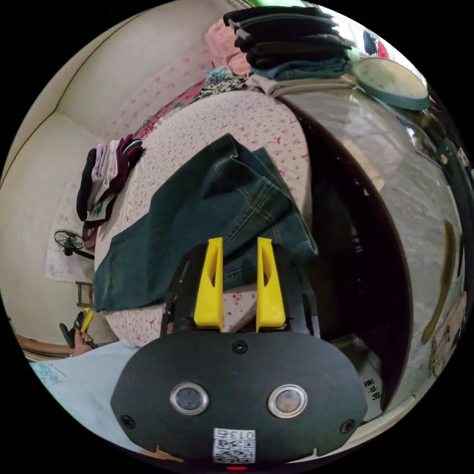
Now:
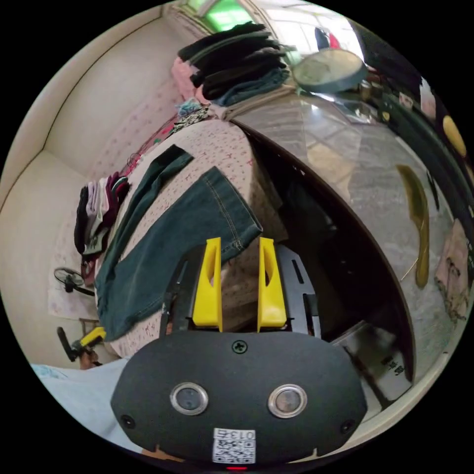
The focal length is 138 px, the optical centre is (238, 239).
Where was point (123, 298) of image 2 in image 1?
[126, 281]
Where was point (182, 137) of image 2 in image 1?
[211, 104]
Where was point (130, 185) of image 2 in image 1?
[144, 149]
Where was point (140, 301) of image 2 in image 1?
[146, 291]
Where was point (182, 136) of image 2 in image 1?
[211, 103]
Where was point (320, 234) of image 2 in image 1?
[340, 242]
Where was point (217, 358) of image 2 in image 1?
on the gripper
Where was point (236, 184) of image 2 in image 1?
[287, 182]
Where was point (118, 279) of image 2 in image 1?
[121, 257]
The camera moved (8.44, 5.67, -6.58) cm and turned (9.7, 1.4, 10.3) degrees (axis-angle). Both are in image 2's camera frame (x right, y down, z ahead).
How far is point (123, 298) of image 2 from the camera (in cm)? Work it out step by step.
Match in image 1: (126, 281)
Lens distortion: too large to triangulate
Depth ≈ 45.0 cm
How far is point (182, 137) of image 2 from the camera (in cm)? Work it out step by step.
Match in image 1: (211, 104)
Lens distortion: too large to triangulate
Depth ≈ 74.2 cm
